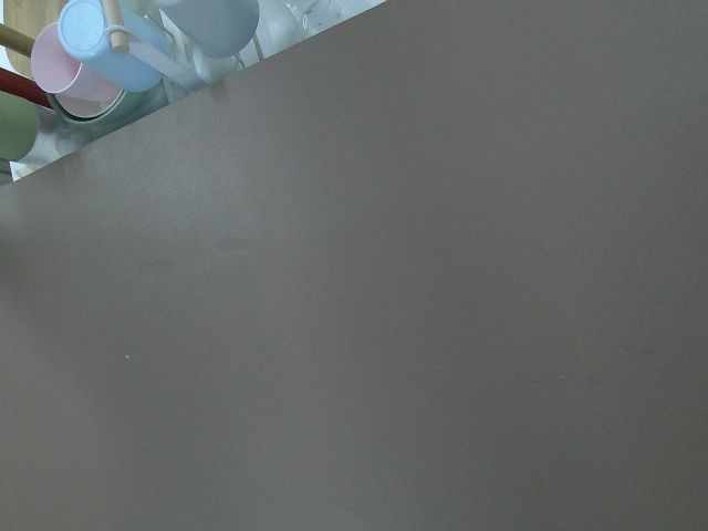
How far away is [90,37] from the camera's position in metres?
0.446

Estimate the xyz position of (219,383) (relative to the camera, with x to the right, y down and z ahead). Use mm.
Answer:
(-123, 105, 469)

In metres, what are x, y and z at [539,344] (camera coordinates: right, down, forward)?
(0.138, 0.057, 0.385)

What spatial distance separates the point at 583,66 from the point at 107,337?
48.5cm

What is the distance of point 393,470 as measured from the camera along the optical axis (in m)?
0.417

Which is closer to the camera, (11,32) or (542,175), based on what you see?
(542,175)

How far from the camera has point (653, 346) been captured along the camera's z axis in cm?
36.1

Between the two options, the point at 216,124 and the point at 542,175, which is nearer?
the point at 542,175

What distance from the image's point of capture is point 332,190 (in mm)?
438

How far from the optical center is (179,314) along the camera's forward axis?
1.585 feet

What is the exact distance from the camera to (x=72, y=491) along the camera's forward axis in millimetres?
518

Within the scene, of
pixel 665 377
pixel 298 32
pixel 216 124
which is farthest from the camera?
pixel 298 32

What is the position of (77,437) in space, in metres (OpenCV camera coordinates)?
(-0.279, 0.171, 0.517)

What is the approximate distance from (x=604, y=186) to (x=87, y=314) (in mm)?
484

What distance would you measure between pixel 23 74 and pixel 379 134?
522 mm

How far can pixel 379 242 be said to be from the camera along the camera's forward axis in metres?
0.424

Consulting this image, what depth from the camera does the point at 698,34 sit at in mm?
356

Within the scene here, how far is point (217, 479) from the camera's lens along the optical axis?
1.532 ft

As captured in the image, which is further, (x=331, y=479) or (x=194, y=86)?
(x=194, y=86)

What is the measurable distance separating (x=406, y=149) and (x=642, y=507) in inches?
12.42

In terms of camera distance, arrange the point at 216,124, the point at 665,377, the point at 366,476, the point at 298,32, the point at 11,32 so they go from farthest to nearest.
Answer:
1. the point at 11,32
2. the point at 298,32
3. the point at 216,124
4. the point at 366,476
5. the point at 665,377

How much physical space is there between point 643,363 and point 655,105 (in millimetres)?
183

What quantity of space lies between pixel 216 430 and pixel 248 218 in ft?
0.641
